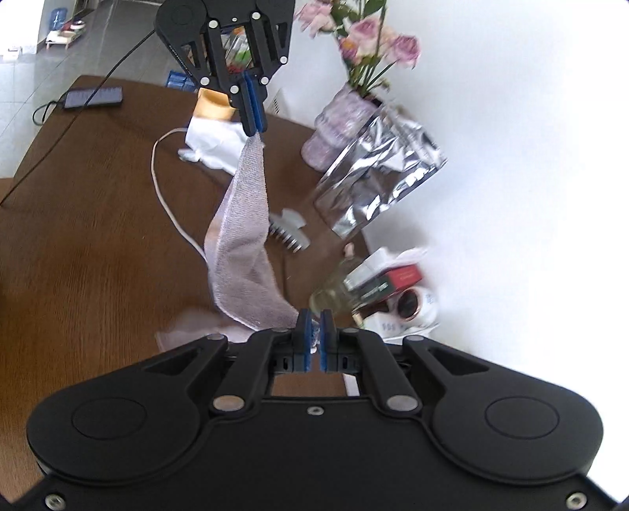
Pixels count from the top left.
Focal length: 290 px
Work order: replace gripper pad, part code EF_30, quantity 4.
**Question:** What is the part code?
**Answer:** The part code is EF_30.

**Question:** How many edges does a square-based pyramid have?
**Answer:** Eight edges

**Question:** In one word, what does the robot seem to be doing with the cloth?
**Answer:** Folding

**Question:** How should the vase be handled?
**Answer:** Grip it gently around the body and keep it upright so it doesn't tip or spill.

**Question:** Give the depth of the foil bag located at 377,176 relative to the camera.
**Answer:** The distance between the camera and the foil bag located at 377,176 comes out to 56.4 cm.

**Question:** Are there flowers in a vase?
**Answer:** Yes, there are pink flowers in a vase.

